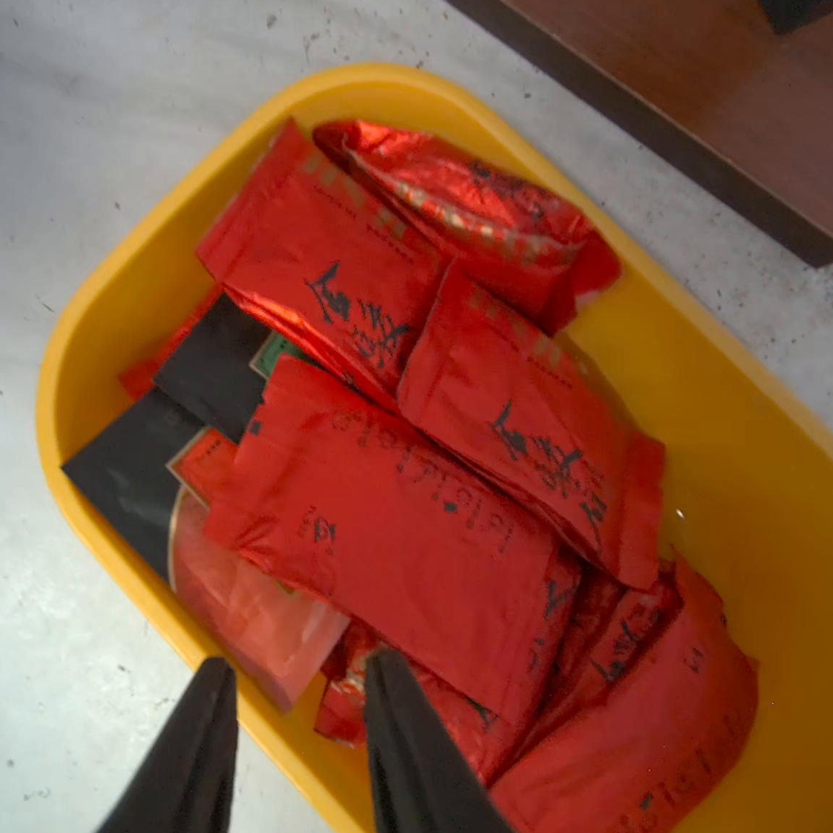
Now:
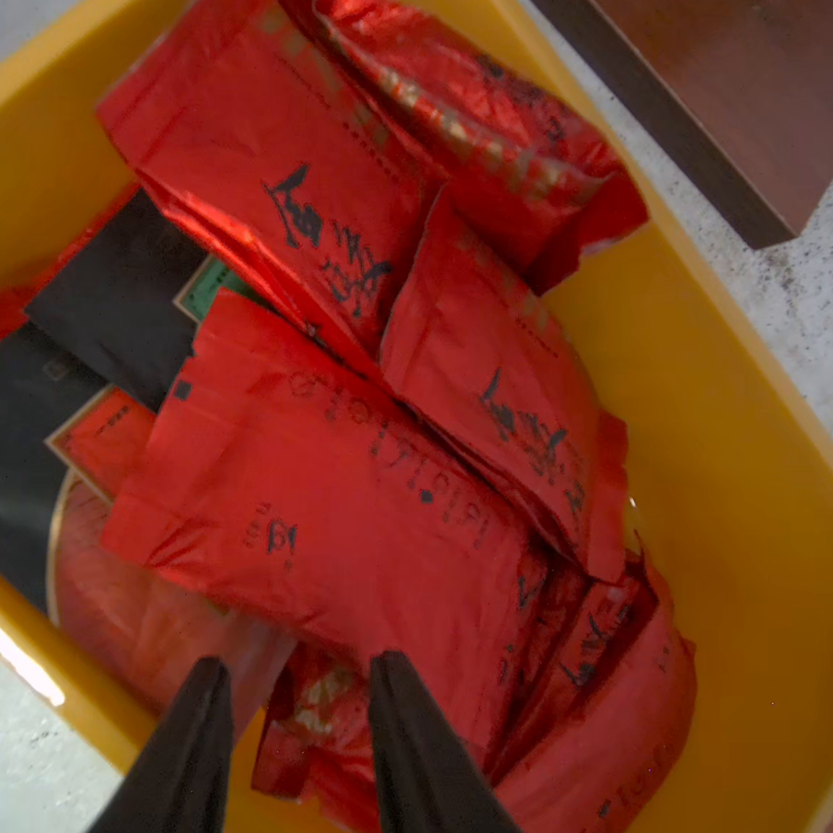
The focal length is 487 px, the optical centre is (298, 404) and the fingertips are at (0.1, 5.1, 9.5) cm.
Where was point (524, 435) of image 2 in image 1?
[536, 456]
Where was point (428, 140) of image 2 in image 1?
[438, 228]
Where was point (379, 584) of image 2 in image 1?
[407, 573]
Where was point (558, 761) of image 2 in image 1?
[585, 743]
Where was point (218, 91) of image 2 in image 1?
[274, 221]
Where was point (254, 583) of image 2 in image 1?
[305, 563]
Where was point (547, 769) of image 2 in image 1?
[574, 749]
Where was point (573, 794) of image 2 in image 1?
[606, 780]
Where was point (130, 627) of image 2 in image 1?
[223, 597]
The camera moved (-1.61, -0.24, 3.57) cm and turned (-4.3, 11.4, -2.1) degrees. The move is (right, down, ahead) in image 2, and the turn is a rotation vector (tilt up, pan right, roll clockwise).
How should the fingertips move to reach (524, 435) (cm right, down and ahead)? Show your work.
In image 1: (536, 456)
Lens distortion: small
With the camera's turn undone = (536, 456) rotated by (4.3, -11.4, 2.1) degrees = (423, 423)
Parallax in x = 423 - 524 = -101 px
Pixels from centre = 423 - 298 = 125 px
Depth = (focal length * move right - pixels from centre * move ahead) / parallax = (487 * (-1.61) - 125 * 3.57) / (-101) = (-784.07 - 446.25) / (-101) = -1230.32 / (-101) = 12.2 cm
Right of the camera = (x - centre x) * depth / focal length = (524 - 298) * 12.2 / 487 = 5.7 cm
Down from the camera = (y - centre y) * depth / focal length = (435 - 404) * 12.2 / 487 = 0.8 cm
From the fingertips = (right, down, depth) - fingertips = (5.7, 0.8, 12.2) - (0.1, 5.1, 9.5) = (5.6, -4.3, 2.7) cm
Is that point where the fingertips would close? no
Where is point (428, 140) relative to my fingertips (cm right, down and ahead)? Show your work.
In image 1: (438, 228)
Lens distortion: small
With the camera's turn undone = (438, 228) rotated by (4.3, -11.4, 2.1) degrees = (347, 197)
Parallax in x = 347 - 428 = -81 px
Pixels from centre = 347 - 298 = 49 px
Depth = (focal length * move right - pixels from centre * move ahead) / parallax = (487 * (-1.61) - 49 * 3.57) / (-81) = (-784.07 - 174.93) / (-81) = -959 / (-81) = 11.8 cm
Right of the camera: about 3.2 cm
Down from the camera: about -5.9 cm
From the fingertips = (right, down, depth) - fingertips = (3.2, -5.9, 11.8) - (0.1, 5.1, 9.5) = (3.1, -11.0, 2.3) cm
Is that point where the fingertips would close? no
